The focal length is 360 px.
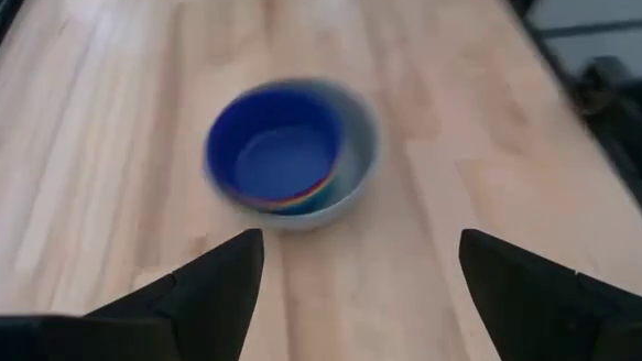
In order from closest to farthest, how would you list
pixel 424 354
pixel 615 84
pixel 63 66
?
1. pixel 424 354
2. pixel 615 84
3. pixel 63 66

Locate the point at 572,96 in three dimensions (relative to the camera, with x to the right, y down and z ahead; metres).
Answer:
(0.282, -0.095, 0.390)

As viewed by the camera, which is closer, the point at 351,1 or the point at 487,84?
the point at 487,84

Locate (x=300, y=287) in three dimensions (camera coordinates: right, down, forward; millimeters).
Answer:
(-18, 93, 308)

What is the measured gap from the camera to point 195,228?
1.134 feet

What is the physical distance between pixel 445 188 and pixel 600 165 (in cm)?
16.6

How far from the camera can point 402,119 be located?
40.3cm

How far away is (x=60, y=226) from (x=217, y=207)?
0.514 feet

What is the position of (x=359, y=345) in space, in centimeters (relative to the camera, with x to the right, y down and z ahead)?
(3.1, 13.1, 28.0)

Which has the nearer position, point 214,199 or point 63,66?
point 214,199

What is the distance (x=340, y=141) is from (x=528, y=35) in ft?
1.16

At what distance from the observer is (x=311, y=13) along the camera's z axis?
521mm

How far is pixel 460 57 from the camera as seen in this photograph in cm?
45.3

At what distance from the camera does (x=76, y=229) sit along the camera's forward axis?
0.35 meters

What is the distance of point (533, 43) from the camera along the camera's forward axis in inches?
18.10

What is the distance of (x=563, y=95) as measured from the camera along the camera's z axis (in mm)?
409

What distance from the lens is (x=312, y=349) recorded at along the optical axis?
0.28 metres

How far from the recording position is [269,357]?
28.0 centimetres

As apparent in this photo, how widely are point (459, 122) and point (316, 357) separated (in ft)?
0.93

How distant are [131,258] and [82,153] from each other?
15.5cm

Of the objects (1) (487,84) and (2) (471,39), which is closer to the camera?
(1) (487,84)

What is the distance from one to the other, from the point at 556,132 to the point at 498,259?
37.3 cm

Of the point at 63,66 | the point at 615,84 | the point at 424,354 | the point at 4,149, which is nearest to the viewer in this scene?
the point at 424,354
